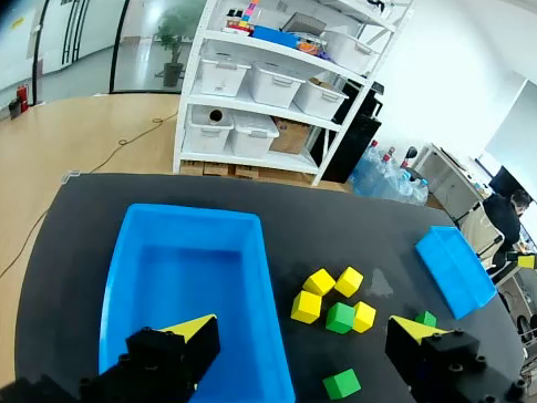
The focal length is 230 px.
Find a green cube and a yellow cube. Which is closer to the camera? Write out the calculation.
Green cube: at (341, 384), depth ~ 22.7 cm
Yellow cube: at (307, 303), depth ~ 29.0 cm
Comparison: 22.7 < 29.0
Closer to the camera: green cube
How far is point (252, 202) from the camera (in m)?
0.42
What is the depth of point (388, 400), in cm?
25.6
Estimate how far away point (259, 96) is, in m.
1.25
